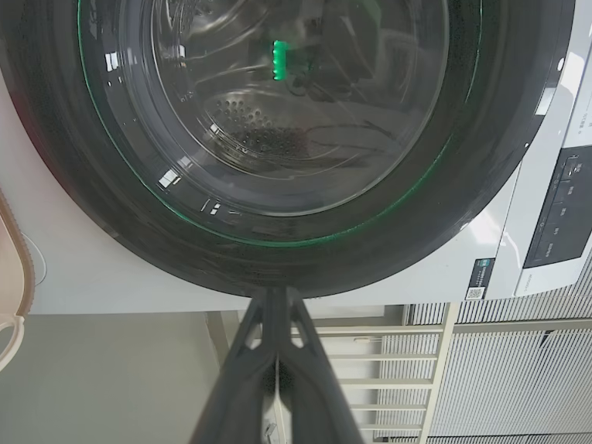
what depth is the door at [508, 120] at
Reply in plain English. The door at [508, 120] sits about 357 mm away.
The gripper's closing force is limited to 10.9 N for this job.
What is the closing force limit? The closing force limit is 10.9 N.
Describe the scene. A white front-loading washing machine with a round, dark-rimmed glass door fills most of the view, seen turned on its side. A dark control panel is at the right, and a pale rack with bars is at the lower right. Dark gripper fingers reach in from the bottom edge.
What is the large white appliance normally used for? Washing clothes
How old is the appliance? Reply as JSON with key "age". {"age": "can't tell from the photo"}
